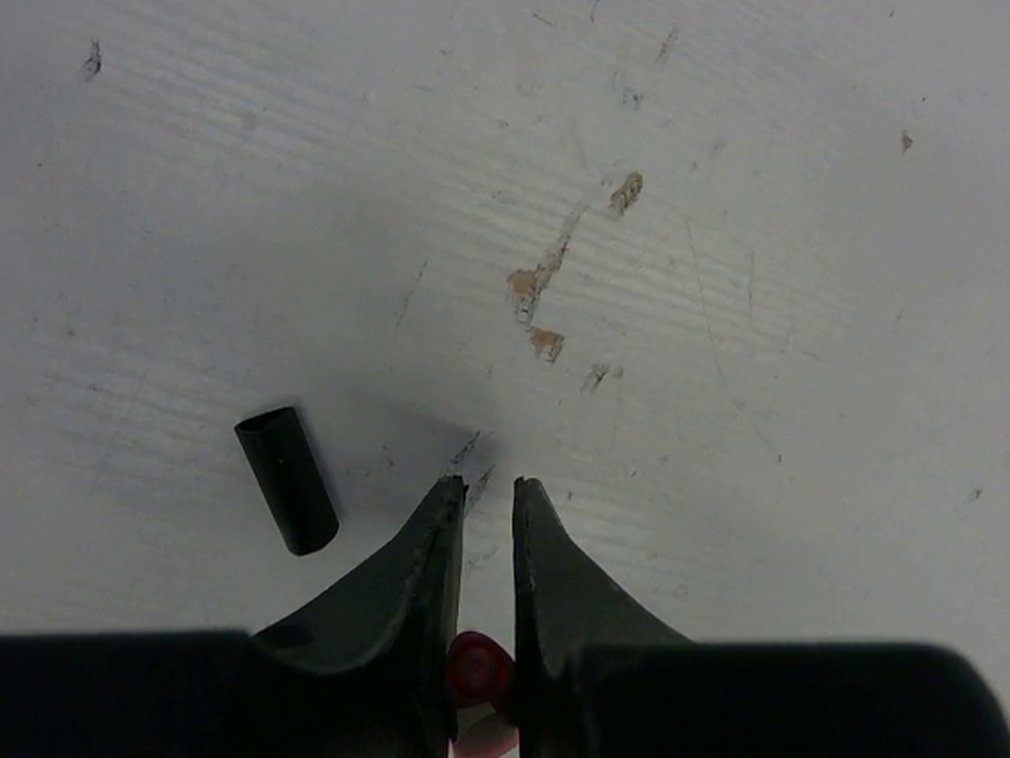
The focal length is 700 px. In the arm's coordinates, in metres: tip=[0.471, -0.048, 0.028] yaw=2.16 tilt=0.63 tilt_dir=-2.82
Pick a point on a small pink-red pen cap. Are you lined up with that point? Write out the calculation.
Small pink-red pen cap: at (473, 687)
Spot straight below the gripper: (491, 464)
Error right in the picture ≈ -0.012 m
Error up in the picture ≈ -0.009 m
Picture right, in the arm's axes = (cos(yaw), sin(yaw)) = (cos(2.16), sin(2.16)) = (-0.556, 0.831)
Picture up, in the arm's axes = (-sin(yaw), cos(yaw)) = (-0.831, -0.556)
Move = error right × picture right + error up × picture up = -0.012 × (-0.556, 0.831) + (-0.009) × (-0.831, -0.556) = (0.014, -0.005) m
New position = tip + move = (0.471, -0.048) + (0.014, -0.005) = (0.485, -0.053) m
Length of the move = √(0.014² + (-0.005)²) = 0.015 m
Lined up (within 0.02 m)? 0.015 < 0.02, so yes
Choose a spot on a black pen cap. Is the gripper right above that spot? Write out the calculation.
Black pen cap: at (286, 478)
Spot straight below the gripper: (491, 464)
Error right in the picture ≈ -0.044 m
Error up in the picture ≈ 0.002 m
Picture right, in the arm's axes = (cos(yaw), sin(yaw)) = (cos(2.16), sin(2.16)) = (-0.556, 0.831)
Picture up, in the arm's axes = (-sin(yaw), cos(yaw)) = (-0.831, -0.556)
Move = error right × picture right + error up × picture up = -0.044 × (-0.556, 0.831) + 0.002 × (-0.831, -0.556) = (0.023, -0.038) m
New position = tip + move = (0.471, -0.048) + (0.023, -0.038) = (0.494, -0.086) m
Length of the move = √(0.023² + (-0.038)²) = 0.044 m
Lined up (within 0.02 m)? 0.044 ≥ 0.02, so no
